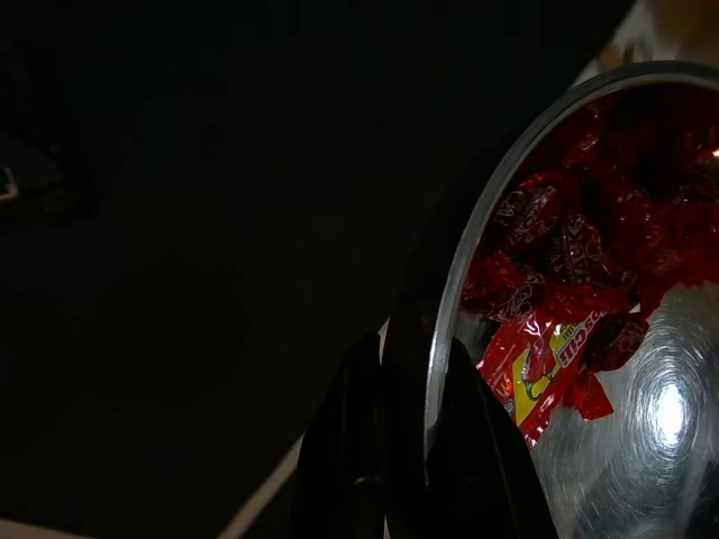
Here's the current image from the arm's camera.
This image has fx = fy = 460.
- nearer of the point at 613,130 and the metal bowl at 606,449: the point at 613,130
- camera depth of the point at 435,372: 7.9 cm
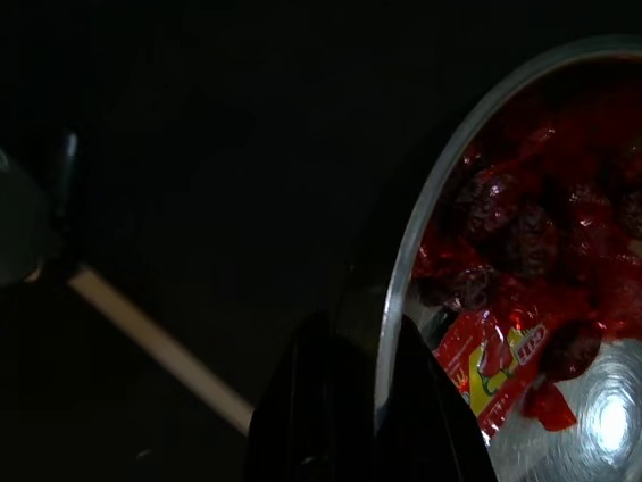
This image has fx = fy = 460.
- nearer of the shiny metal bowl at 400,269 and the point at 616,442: the shiny metal bowl at 400,269
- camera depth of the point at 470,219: 14.5 cm
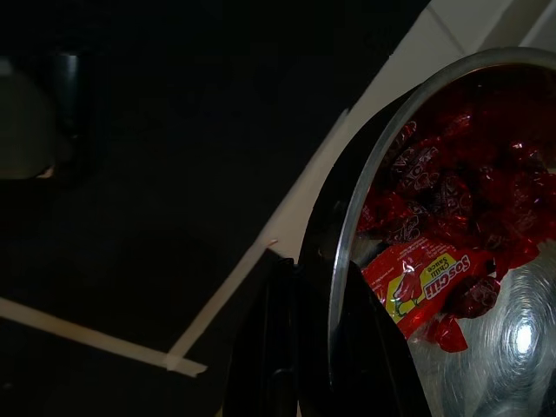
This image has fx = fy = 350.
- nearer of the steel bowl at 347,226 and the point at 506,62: the steel bowl at 347,226
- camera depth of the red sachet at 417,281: 14.8 cm
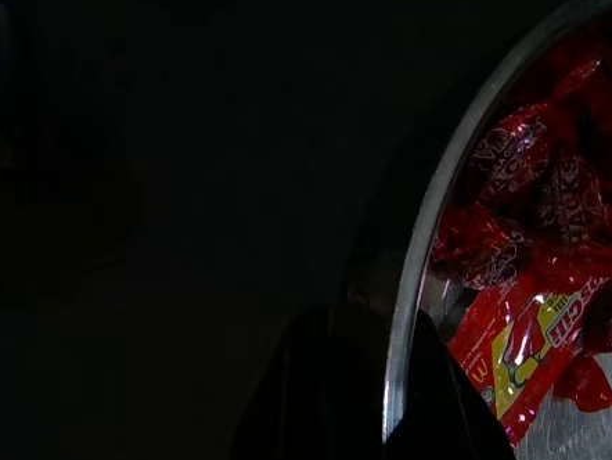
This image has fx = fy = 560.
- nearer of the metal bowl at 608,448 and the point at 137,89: the metal bowl at 608,448
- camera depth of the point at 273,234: 62.5 cm
